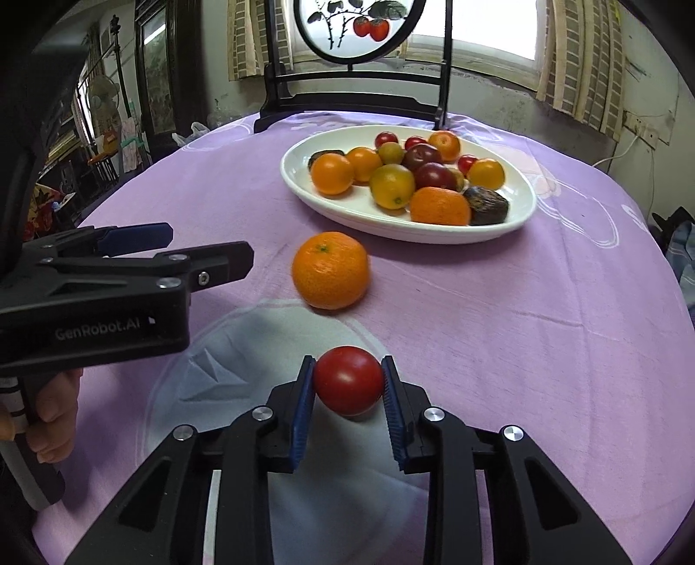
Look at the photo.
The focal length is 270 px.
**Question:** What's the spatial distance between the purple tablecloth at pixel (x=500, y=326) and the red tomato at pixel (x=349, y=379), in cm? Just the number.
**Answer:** 10.9

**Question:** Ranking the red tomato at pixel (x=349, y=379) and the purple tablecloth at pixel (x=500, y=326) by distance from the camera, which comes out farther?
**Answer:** purple tablecloth

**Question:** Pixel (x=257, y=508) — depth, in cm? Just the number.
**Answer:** 4.3

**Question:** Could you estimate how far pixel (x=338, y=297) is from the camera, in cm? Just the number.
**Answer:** 14.6

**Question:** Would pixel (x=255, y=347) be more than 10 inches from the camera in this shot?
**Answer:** no

